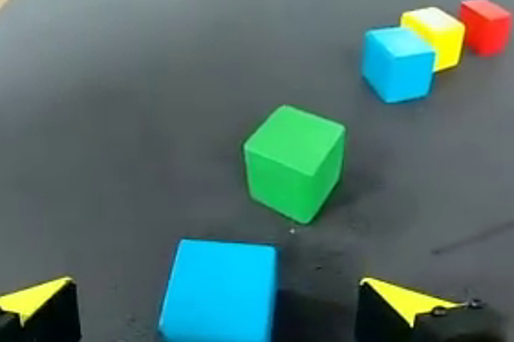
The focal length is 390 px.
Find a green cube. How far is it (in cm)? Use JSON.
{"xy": [293, 161], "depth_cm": 13.7}
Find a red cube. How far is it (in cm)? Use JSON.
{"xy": [485, 26], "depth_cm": 21.2}
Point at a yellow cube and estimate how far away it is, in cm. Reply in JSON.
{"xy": [434, 35], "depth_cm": 20.0}
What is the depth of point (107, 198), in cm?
17.2
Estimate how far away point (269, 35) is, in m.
0.265
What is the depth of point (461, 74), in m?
0.213
